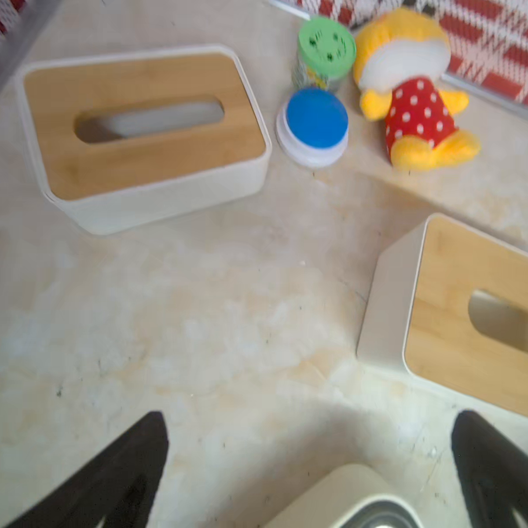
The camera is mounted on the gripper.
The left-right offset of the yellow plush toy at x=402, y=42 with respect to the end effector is 4 inches right.
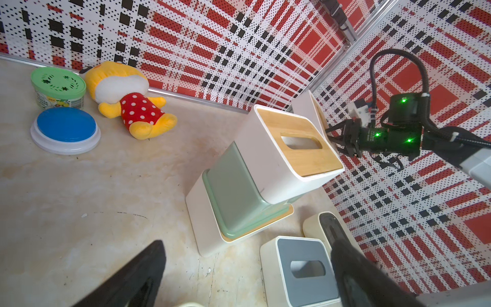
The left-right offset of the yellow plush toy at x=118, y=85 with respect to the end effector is 11 inches left.
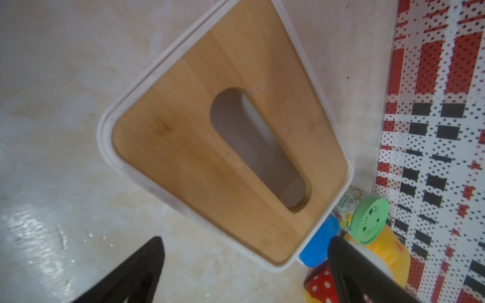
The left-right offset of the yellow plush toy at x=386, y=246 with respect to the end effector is 8 inches right.
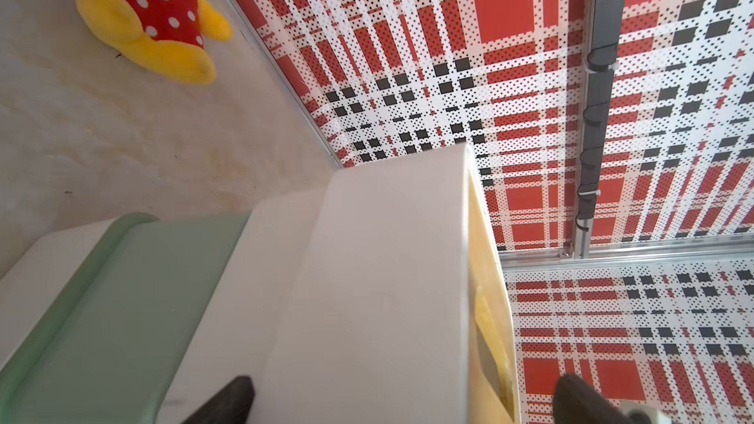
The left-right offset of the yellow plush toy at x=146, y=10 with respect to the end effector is 9 inches left.
